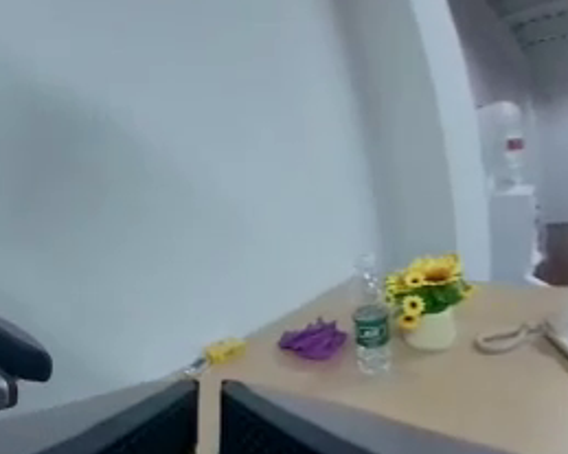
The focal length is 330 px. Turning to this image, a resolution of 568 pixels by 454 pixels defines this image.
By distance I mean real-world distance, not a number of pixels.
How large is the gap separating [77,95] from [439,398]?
876 millimetres

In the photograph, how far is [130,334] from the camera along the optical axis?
2.104ft

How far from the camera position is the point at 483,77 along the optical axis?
115.76 inches

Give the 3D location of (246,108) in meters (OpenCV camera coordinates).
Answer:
(-0.095, -0.324, 0.869)

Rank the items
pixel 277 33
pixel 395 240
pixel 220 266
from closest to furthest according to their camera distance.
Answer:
1. pixel 220 266
2. pixel 277 33
3. pixel 395 240

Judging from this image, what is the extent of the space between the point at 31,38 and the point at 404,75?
1.222 meters

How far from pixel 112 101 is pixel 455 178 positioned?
1200 millimetres

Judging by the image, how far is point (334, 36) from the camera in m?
1.167

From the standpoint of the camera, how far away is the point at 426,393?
52.3 centimetres

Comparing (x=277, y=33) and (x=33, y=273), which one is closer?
(x=33, y=273)

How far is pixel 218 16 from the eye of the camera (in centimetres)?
80.5

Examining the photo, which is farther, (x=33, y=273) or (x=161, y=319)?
(x=161, y=319)

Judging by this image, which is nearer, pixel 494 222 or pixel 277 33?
pixel 277 33

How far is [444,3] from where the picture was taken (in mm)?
1393

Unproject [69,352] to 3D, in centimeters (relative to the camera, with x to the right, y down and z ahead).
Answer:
(-41.9, 25.7, 54.6)

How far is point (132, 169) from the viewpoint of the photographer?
0.648 m

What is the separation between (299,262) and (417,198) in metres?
0.606

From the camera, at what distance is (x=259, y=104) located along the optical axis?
2.962ft

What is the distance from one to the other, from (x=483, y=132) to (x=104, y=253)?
1.944 metres

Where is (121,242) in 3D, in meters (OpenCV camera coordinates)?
(-0.337, 0.033, 0.633)

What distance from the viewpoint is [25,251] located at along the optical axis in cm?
49.5

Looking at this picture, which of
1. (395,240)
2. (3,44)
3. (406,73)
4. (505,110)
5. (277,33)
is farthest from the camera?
(505,110)

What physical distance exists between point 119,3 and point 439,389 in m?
1.023
